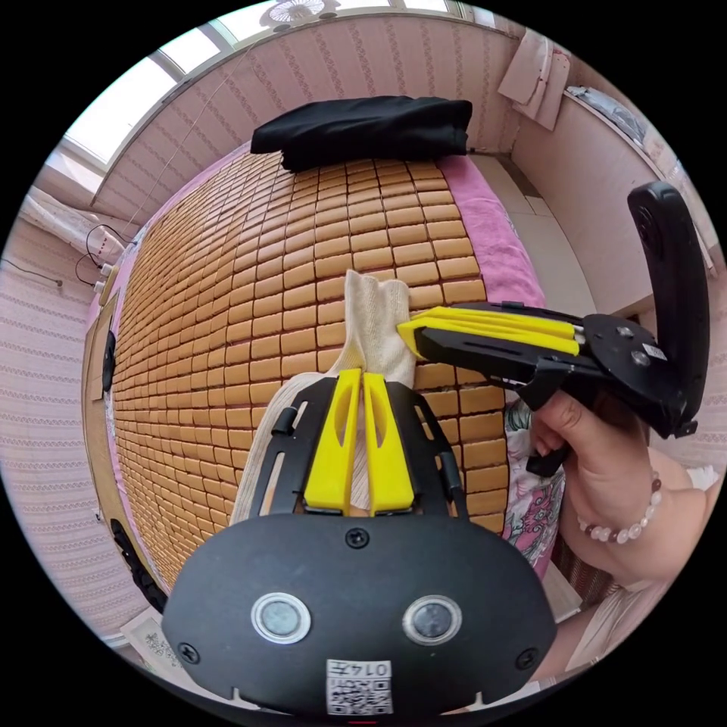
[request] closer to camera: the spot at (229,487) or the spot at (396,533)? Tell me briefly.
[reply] Looks like the spot at (396,533).
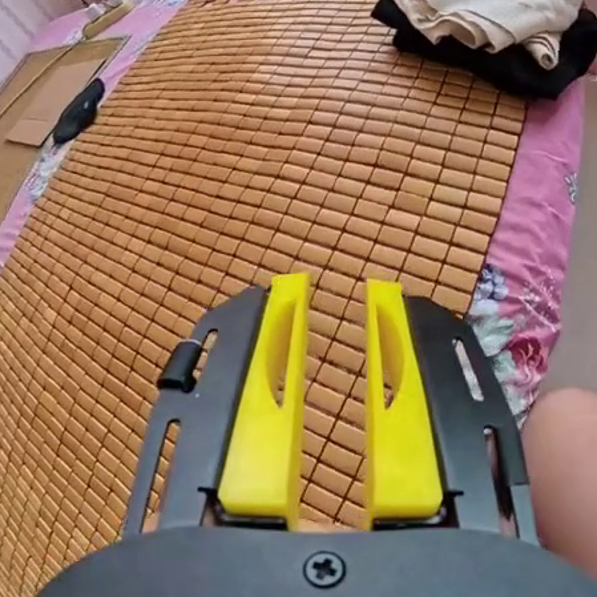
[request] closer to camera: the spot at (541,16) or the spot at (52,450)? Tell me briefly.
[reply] Looks like the spot at (541,16).
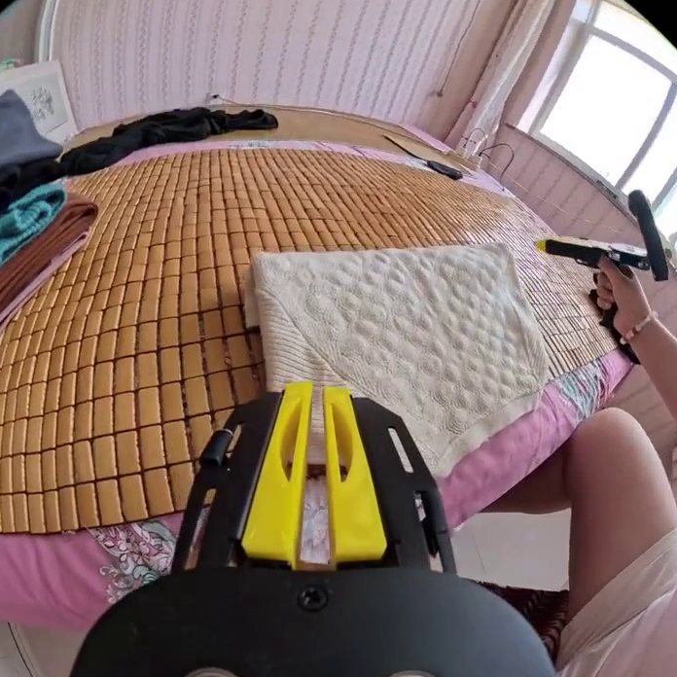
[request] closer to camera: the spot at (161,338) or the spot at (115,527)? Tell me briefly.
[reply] Looks like the spot at (115,527).
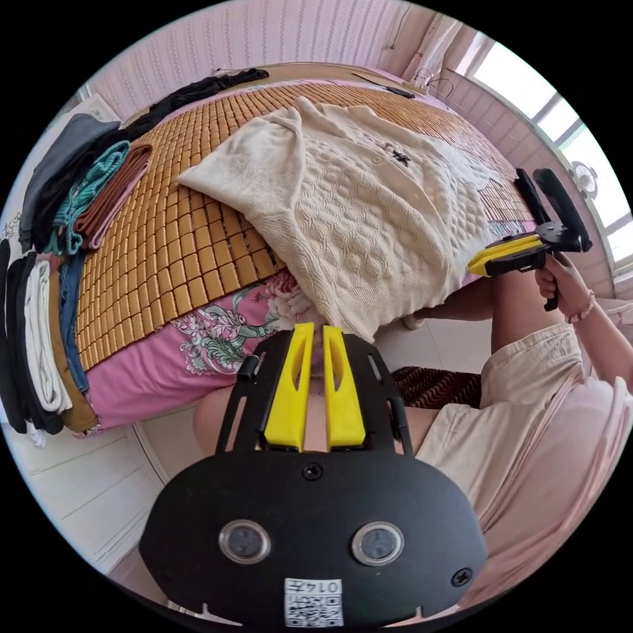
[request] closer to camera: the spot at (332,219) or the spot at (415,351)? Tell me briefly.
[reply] Looks like the spot at (332,219).
